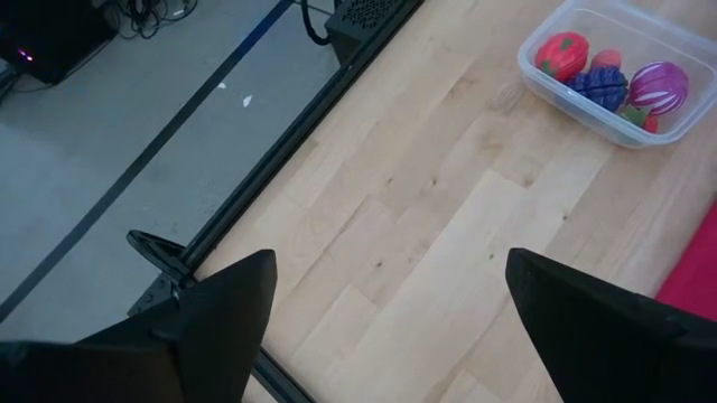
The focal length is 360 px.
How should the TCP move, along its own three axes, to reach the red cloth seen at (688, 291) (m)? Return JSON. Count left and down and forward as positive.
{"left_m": -0.284, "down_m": 0.128, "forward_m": 0.182}
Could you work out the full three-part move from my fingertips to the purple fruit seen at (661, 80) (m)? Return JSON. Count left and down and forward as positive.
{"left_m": -0.280, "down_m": -0.051, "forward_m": 0.273}
